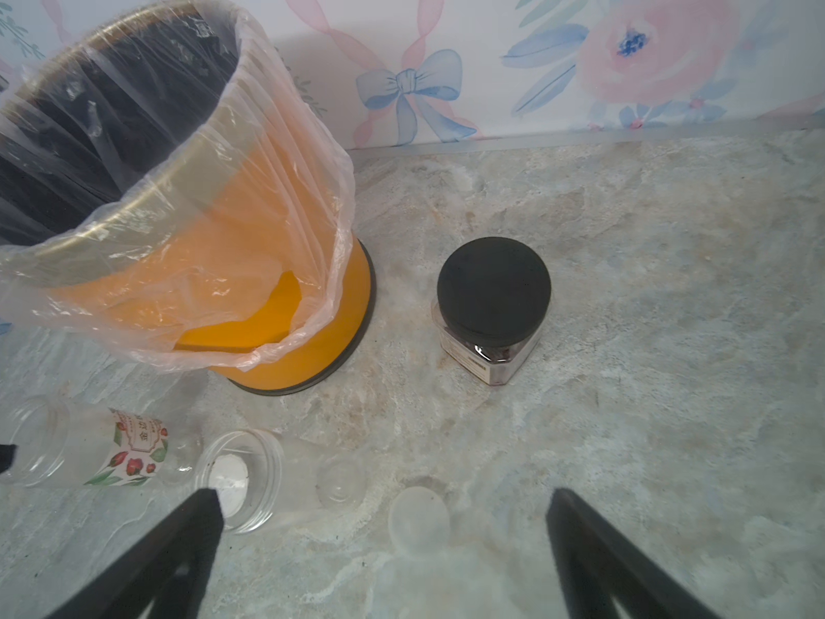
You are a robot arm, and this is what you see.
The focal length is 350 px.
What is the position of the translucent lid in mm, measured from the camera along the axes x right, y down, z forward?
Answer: (30, 186, 332)
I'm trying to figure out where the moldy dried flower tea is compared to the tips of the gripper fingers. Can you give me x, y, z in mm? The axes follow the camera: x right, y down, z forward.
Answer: (86, -20, 177)
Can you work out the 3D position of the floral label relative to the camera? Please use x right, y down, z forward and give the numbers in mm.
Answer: (-245, 131, 334)
